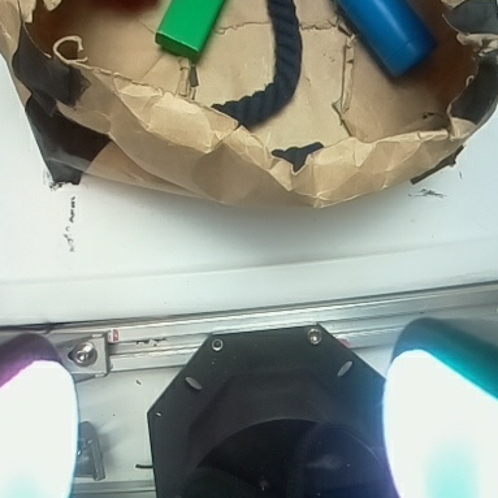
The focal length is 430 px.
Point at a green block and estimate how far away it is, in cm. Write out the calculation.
Position in the image: (194, 8)
Edges: (172, 0), (216, 21)
Apparent size = √((216 - 172)² + (21 - 0)²) = 49 px
Real size ≈ 3.2 cm
Distance = focal length · real size / apparent size = 430 · 3.2 / 49 = 28.1 cm
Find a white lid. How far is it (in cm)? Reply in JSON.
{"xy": [251, 262], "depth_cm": 29.1}
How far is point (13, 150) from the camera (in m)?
0.298
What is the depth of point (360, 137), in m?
0.289
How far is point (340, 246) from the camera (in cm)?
29.0
